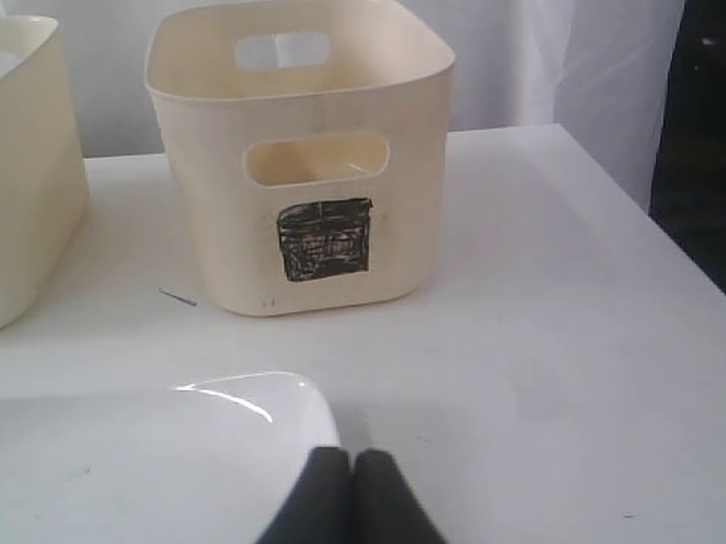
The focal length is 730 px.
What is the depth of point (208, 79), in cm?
58.3
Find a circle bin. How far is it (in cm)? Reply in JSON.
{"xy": [308, 166], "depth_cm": 61.2}
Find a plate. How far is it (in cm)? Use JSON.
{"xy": [51, 529], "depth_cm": 33.1}
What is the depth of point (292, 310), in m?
0.454
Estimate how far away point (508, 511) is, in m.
0.323
